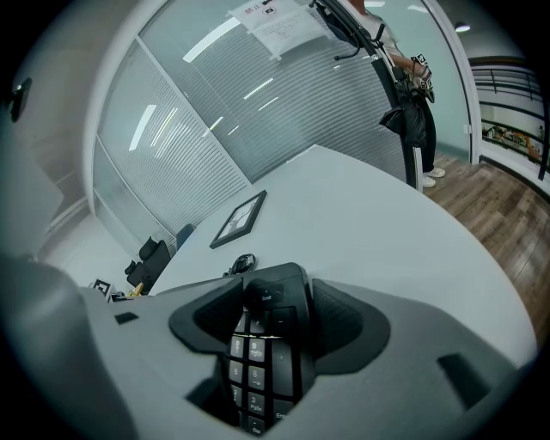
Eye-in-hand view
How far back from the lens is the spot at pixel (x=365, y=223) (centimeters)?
Depth: 12.1 centimeters.
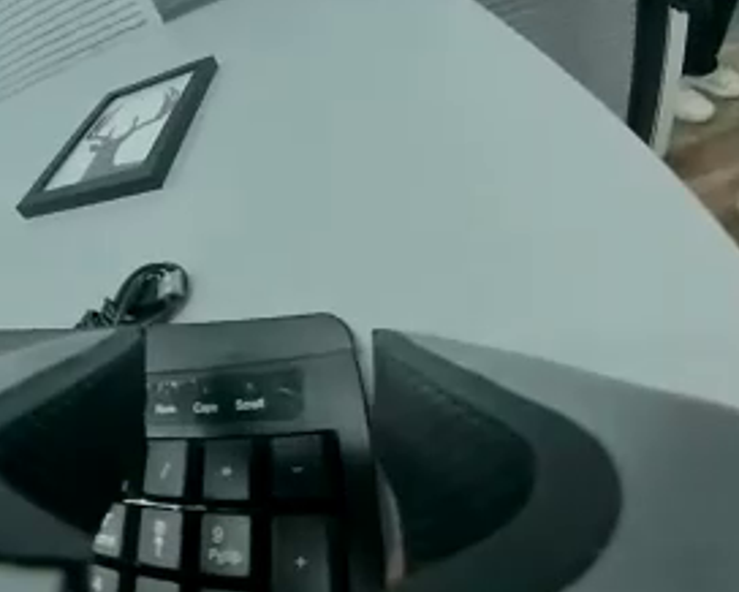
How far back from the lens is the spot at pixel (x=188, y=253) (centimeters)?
Depth: 20.4 centimeters.
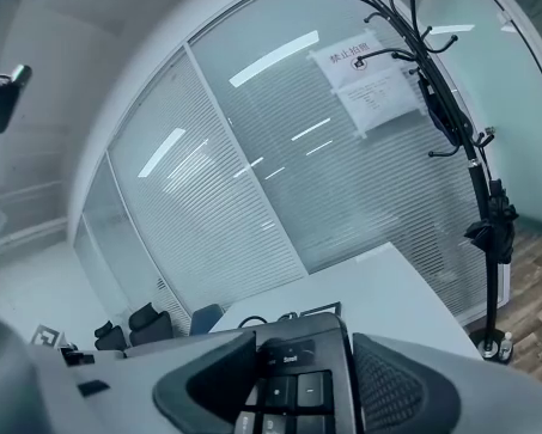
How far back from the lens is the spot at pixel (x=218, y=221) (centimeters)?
Depth: 102.2 centimeters.
